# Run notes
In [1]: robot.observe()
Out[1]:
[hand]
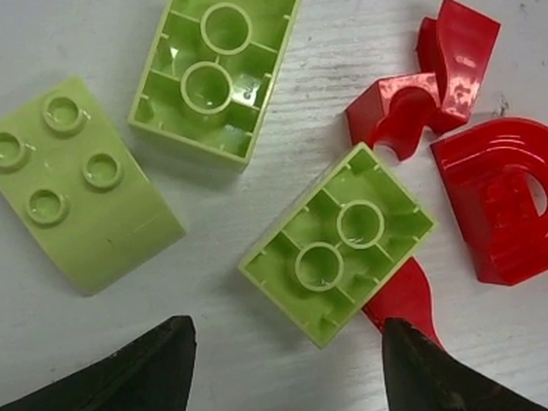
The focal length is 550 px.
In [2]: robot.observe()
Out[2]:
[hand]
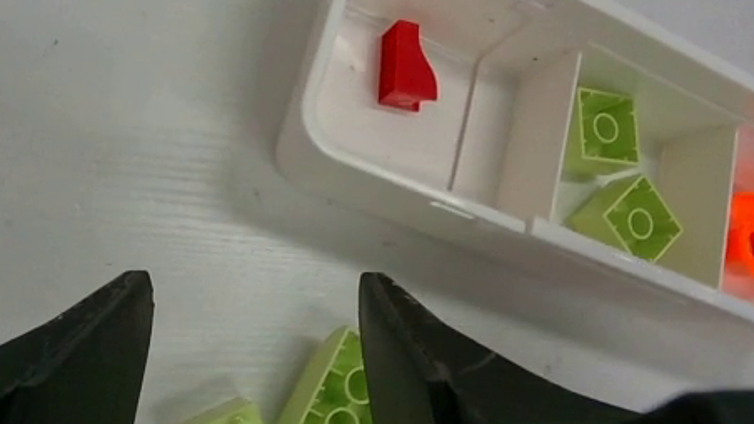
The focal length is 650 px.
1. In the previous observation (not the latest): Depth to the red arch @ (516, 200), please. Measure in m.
0.160m
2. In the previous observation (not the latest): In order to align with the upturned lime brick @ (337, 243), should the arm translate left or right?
right
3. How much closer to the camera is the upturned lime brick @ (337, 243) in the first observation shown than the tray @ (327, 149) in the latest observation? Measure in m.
0.050m
